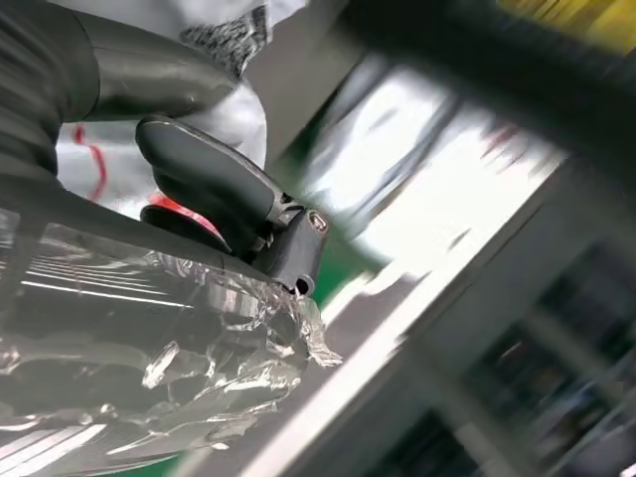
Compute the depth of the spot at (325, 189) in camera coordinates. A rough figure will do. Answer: 0.46 m
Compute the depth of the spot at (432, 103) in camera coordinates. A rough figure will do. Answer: 0.43 m
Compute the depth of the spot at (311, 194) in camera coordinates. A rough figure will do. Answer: 0.46 m
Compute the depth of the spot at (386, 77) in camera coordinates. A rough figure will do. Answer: 0.40 m
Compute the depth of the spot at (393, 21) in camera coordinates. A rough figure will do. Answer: 0.32 m
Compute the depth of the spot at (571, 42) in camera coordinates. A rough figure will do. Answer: 0.22 m
